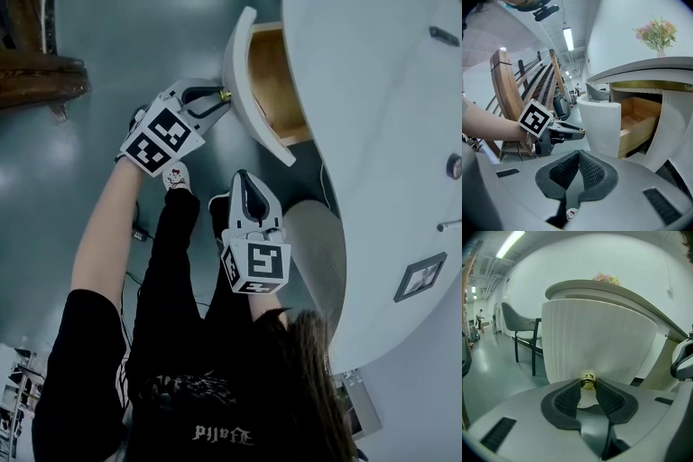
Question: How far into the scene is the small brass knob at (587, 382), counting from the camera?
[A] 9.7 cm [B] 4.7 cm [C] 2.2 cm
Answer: [A] 9.7 cm

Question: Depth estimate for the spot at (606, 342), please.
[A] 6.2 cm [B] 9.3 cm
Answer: [B] 9.3 cm

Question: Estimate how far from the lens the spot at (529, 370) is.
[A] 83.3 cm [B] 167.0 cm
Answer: [A] 83.3 cm

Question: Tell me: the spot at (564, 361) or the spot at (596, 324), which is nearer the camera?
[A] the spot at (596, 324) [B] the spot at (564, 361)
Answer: [A] the spot at (596, 324)

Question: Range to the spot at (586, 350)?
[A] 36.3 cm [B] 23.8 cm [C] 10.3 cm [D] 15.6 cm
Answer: [C] 10.3 cm

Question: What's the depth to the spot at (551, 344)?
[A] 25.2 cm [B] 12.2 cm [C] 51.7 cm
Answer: [B] 12.2 cm

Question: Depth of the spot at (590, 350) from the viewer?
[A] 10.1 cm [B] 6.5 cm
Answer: [A] 10.1 cm

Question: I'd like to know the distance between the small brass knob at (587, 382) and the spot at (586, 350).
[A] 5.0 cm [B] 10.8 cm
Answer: [A] 5.0 cm

